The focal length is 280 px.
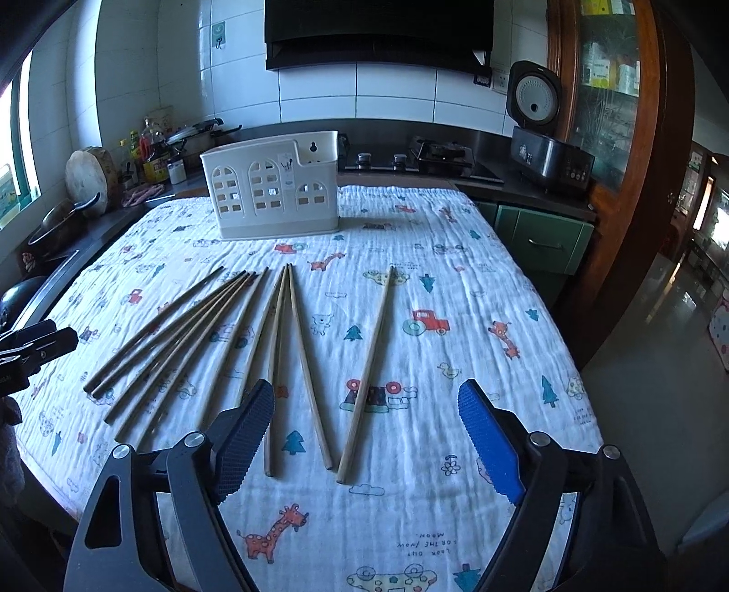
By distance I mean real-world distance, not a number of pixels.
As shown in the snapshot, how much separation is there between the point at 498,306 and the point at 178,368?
331 mm

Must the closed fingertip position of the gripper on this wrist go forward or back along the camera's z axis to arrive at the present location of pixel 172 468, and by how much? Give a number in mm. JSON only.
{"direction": "back", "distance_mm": 77}

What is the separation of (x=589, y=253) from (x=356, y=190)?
84.5cm

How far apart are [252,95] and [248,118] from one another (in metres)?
0.12

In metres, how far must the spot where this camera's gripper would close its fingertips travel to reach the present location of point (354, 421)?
0.07

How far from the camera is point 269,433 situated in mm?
178

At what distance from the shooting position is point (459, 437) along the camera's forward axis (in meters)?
0.18

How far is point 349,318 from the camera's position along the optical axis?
0.27 metres

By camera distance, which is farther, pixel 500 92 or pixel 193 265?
pixel 500 92

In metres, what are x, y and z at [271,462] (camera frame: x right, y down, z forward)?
(-0.063, 0.103, 0.163)

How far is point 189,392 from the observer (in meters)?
0.20

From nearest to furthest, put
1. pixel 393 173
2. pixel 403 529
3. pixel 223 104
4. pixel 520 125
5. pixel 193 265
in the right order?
pixel 403 529 < pixel 193 265 < pixel 393 173 < pixel 520 125 < pixel 223 104

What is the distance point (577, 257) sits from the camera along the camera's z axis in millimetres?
761

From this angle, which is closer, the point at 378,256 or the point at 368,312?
the point at 368,312

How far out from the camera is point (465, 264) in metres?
0.34

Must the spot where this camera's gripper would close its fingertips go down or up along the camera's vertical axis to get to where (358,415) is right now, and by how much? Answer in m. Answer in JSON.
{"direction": "down", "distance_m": 0.038}

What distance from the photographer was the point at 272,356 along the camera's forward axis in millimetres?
222

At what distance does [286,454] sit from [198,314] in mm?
180

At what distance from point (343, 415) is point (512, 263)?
12.11 inches

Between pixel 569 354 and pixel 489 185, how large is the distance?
0.65 m

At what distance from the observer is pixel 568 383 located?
0.671 ft

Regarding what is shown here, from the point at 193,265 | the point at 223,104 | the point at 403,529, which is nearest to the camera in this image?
the point at 403,529

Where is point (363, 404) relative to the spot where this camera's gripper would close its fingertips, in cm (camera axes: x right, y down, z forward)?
(-0.1, 3.3, 7.0)

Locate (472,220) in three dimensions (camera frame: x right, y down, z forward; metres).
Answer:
(0.193, -0.159, 0.452)

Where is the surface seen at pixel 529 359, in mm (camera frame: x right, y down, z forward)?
(156, 46, 228)

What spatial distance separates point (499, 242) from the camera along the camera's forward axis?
0.40 m

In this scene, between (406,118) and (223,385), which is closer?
(223,385)
